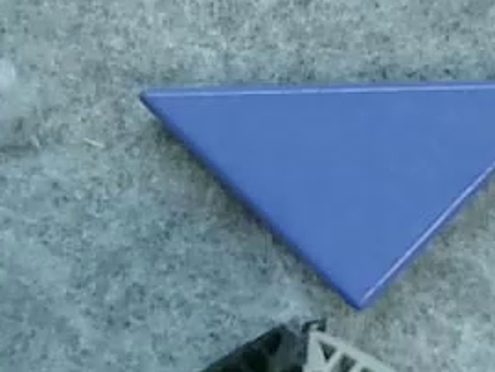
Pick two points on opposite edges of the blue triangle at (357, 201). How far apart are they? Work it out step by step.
Actual size ≈ 3.2 cm
Edge pixels: (355, 85), (359, 308)
Size in pixels = √((359 − 355)² + (308 − 85)²) = 223 px
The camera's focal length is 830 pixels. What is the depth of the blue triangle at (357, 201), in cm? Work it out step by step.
Distance from the camera = focal length × actual size ÷ size in pixels = 830 × 3.2 ÷ 223 = 11.9 cm
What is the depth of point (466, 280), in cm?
12.6
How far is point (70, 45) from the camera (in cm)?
13.0
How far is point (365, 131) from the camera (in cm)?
11.9
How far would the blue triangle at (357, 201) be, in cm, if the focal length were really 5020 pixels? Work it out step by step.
Distance from the camera = focal length × actual size ÷ size in pixels = 5020 × 3.2 ÷ 223 = 72.0 cm
